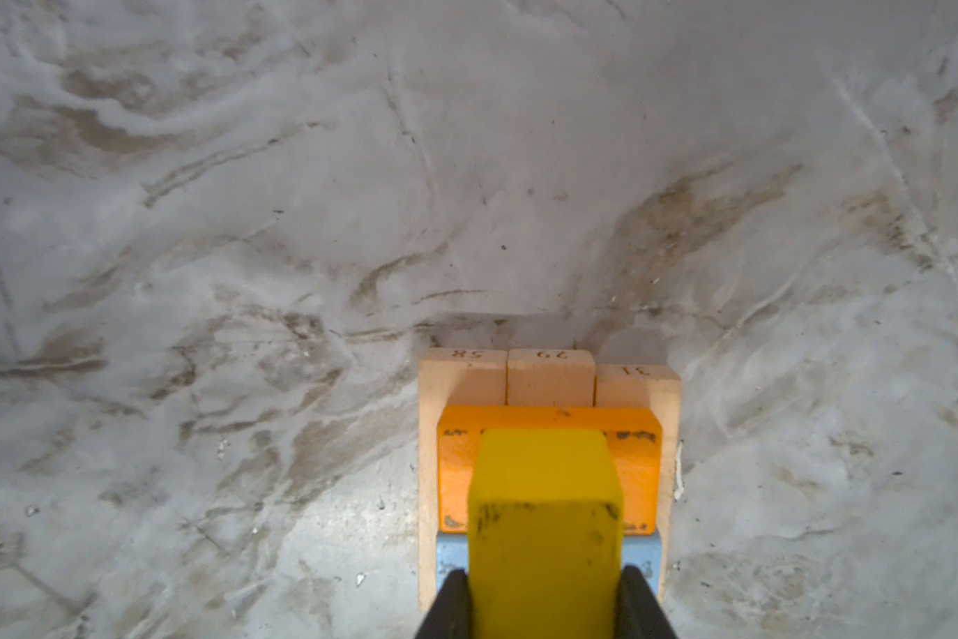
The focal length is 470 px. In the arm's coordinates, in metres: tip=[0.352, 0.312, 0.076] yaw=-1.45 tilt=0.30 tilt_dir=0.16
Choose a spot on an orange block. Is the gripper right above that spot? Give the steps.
Orange block: at (640, 483)
Going straight down, the gripper lands at: (538, 597)
Offset right in the picture ≈ 0.026 m
Offset up in the picture ≈ 0.008 m
Picture right, in the arm's axes = (cos(yaw), sin(yaw)) = (cos(-1.45), sin(-1.45)) = (0.121, -0.993)
Picture up, in the arm's axes = (-sin(yaw), cos(yaw)) = (0.993, 0.121)
Move = offset right × picture right + offset up × picture up = 0.026 × (0.121, -0.993) + 0.008 × (0.993, 0.121) = (0.011, -0.025) m
New position = tip + move = (0.352, 0.312) + (0.011, -0.025) = (0.363, 0.287) m
Length of the move = √(0.011² + (-0.025)²) = 0.027 m
Lined up (within 0.02 m)? 0.027 ≥ 0.02, so no
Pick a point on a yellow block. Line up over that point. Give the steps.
Yellow block: at (544, 489)
Going straight down, the gripper lands at: (538, 597)
Offset right in the picture ≈ 0.002 m
Offset up in the picture ≈ 0.023 m
Picture right, in the arm's axes = (cos(yaw), sin(yaw)) = (cos(-1.45), sin(-1.45)) = (0.121, -0.993)
Picture up, in the arm's axes = (-sin(yaw), cos(yaw)) = (0.993, 0.121)
Move = offset right × picture right + offset up × picture up = 0.002 × (0.121, -0.993) + 0.023 × (0.993, 0.121) = (0.023, 0.001) m
New position = tip + move = (0.352, 0.312) + (0.023, 0.001) = (0.375, 0.313) m
Length of the move = √(0.023² + 0.001²) = 0.023 m
Lined up to begin with (within 0.02 m)? 0.023 ≥ 0.02, so no
